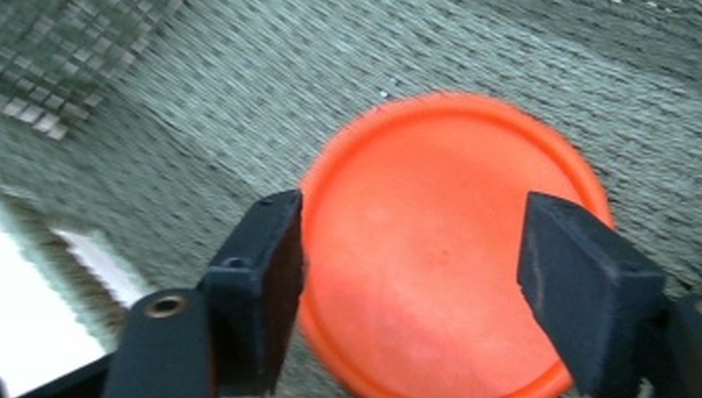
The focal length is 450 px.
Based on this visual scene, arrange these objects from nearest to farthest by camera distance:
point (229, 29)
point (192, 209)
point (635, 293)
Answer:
point (635, 293), point (192, 209), point (229, 29)

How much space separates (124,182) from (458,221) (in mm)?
222

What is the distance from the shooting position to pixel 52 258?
15.3 cm

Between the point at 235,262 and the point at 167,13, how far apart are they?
320mm

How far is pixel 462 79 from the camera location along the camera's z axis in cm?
25.2

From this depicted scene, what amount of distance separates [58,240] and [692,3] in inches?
11.54

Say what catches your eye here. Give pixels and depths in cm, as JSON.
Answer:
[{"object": "plate", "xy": [441, 252], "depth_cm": 21.2}]

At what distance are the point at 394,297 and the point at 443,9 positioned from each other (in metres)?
0.177

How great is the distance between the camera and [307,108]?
27.8cm

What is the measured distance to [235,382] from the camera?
0.242 ft

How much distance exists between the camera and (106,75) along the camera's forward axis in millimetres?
322

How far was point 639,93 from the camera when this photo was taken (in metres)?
0.220

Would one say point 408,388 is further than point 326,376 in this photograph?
No

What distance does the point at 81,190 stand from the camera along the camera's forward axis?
26.0 cm

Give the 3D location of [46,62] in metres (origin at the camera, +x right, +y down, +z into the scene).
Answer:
(-0.194, -0.087, 0.289)

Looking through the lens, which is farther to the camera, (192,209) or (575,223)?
(192,209)

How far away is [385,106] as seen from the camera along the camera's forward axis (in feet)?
0.860

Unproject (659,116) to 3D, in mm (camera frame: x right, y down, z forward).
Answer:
(153, -41, 213)
